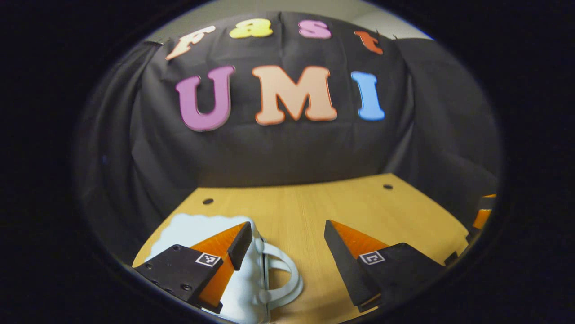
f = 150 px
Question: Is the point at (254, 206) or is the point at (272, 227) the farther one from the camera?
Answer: point at (254, 206)

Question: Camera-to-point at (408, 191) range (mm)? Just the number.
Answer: 500

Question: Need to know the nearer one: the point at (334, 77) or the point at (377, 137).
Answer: point at (334, 77)

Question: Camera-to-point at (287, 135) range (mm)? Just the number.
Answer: 598

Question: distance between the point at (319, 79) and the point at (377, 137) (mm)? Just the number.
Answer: 427

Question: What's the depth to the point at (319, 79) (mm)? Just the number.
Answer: 515

